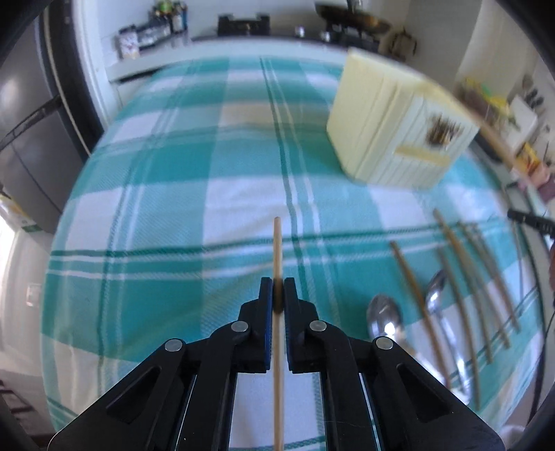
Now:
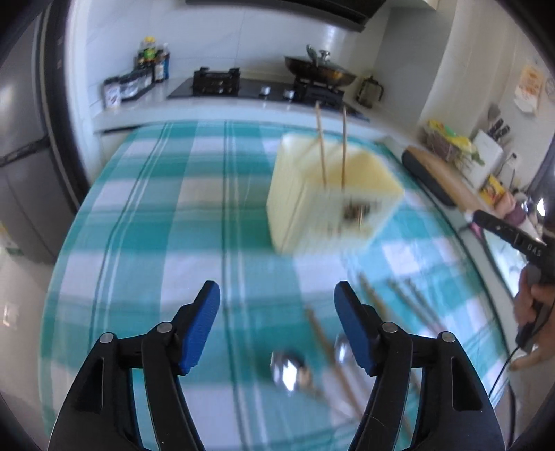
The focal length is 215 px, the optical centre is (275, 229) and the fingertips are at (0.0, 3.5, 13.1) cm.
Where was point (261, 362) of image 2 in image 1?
[347, 309]
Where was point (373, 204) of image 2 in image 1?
[456, 131]
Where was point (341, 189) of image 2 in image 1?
[433, 103]
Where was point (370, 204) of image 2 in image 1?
[454, 129]
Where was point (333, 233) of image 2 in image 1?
[415, 157]
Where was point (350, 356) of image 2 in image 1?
[437, 307]
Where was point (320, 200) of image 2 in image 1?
[412, 111]
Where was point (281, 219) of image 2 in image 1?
[358, 135]
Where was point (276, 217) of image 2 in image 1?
[348, 136]
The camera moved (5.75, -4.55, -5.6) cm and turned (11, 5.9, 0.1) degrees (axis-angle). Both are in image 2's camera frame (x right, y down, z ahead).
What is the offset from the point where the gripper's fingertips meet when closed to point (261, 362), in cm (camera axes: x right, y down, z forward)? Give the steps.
Match in image 1: (347, 309)
Lens distortion: too large to triangulate
Depth by eye ≈ 20.0 cm
Right of the camera ≈ -1.5 cm
Down from the camera ≈ 14.3 cm
From the fingertips = (right, down, depth) − fingertips = (-1.5, 14.3, 20.0) − (0.0, 3.5, 13.1) = (-1.5, 10.8, 6.9) cm
Between the fingers? no
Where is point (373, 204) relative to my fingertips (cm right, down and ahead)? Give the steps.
Match in image 1: (456, 131)
Lens distortion: too large to triangulate
Depth by eye ≈ 23.7 cm
Right of the camera ≈ 11.8 cm
Down from the camera ≈ -3.1 cm
From the fingertips = (right, down, depth) − fingertips = (11.8, -3.1, 23.7) − (0.0, 3.5, 13.1) = (11.8, -6.6, 10.6) cm
Between the fingers? no
